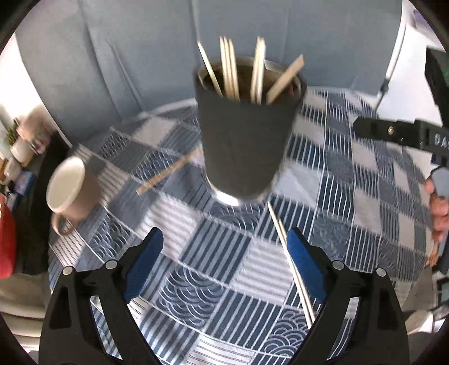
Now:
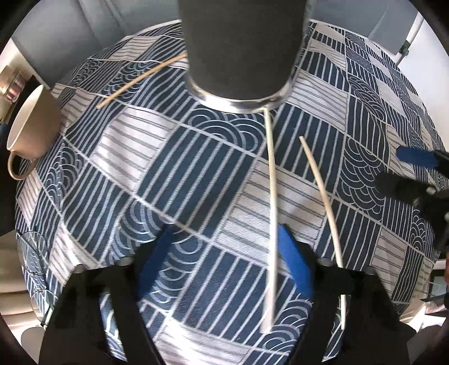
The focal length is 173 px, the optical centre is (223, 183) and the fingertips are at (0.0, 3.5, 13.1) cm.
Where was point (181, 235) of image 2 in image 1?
[210, 284]
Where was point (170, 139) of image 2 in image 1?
[198, 226]
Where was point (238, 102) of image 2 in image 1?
[241, 198]
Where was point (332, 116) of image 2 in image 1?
[305, 199]
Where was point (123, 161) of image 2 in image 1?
[166, 238]
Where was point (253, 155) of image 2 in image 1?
[251, 235]
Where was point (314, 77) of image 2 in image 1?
[295, 164]
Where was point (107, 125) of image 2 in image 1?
[147, 209]
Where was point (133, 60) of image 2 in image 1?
[156, 145]
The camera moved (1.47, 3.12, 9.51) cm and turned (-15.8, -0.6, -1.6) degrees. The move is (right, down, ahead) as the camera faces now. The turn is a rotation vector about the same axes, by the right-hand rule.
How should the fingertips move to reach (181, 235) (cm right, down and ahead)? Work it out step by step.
In image 1: (210, 284)
Lens distortion: large, but it mostly cancels out here
Without the rotation = (210, 284) rotated by (15.8, 0.6, 1.6) degrees = (211, 227)
Parallax in x = 211 - 181 = 30 px
Pixels from centre = 211 - 223 = -12 px
Depth = (focal length × move right - pixels from centre × move ahead) / parallax = (173 × 1.47 - (-12) × 9.51) / 30 = (254.31 - (-114.12)) / 30 = 368.43 / 30 = 12.3 cm
Right of the camera ≈ -3.2 cm
Down from the camera ≈ 3.9 cm
Offset = (right, down, depth) - fingertips = (-3.2, 3.9, 12.3) - (0.0, 3.5, 13.1) = (-3.2, 0.4, -0.8) cm
If I closed now, would that point be between the fingertips? maybe
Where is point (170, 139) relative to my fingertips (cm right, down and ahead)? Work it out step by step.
In image 1: (198, 226)
Lens distortion: too large to triangulate
Depth ≈ 14.3 cm
Right of the camera ≈ -4.7 cm
Down from the camera ≈ -3.8 cm
Offset = (right, down, depth) - fingertips = (-4.7, -3.8, 14.3) - (0.0, 3.5, 13.1) = (-4.7, -7.3, 1.2) cm
If I closed now, would that point be between the fingertips? no
